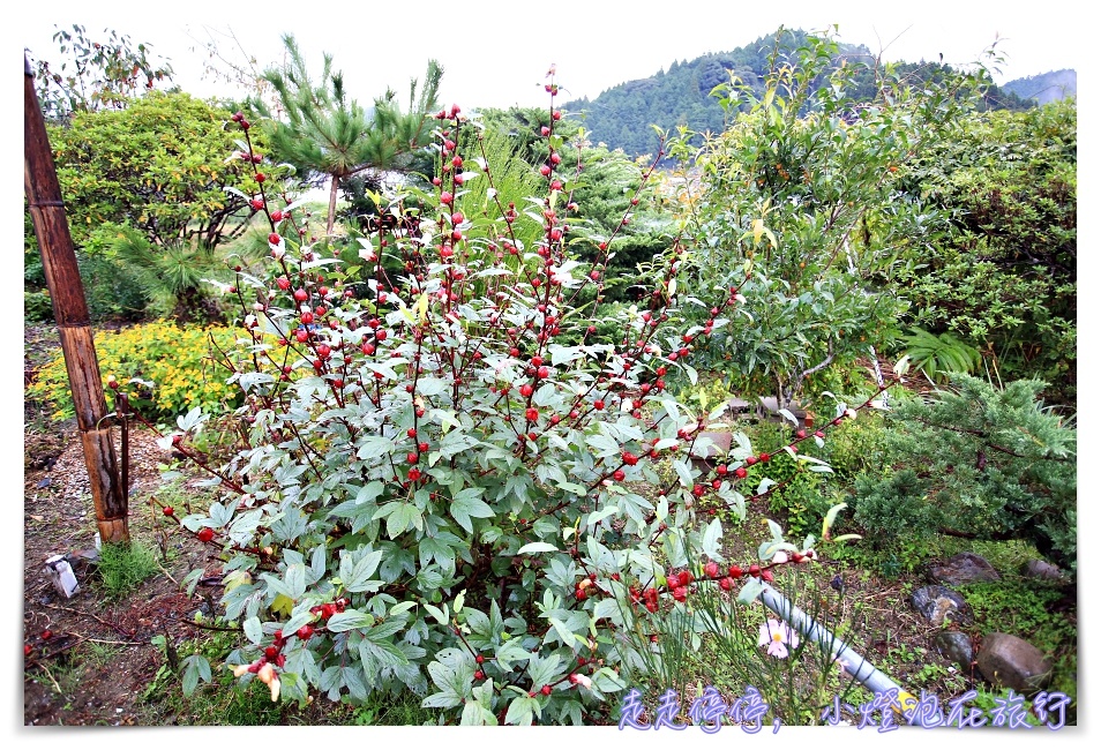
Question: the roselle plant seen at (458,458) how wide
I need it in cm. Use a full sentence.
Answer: The width of the roselle plant seen at (458,458) is 184 centimetres.

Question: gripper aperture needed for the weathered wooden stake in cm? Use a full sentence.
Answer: From the image, the width of the weathered wooden stake is estimated at 10 centimetres.

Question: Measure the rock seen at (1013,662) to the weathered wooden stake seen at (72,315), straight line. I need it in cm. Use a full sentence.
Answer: Between the rock seen at (1013,662) and the weathered wooden stake seen at (72,315), the distance is 299 centimetres.

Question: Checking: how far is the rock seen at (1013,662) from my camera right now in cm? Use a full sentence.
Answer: Measured from the camera, the rock seen at (1013,662) is 191 centimetres away.

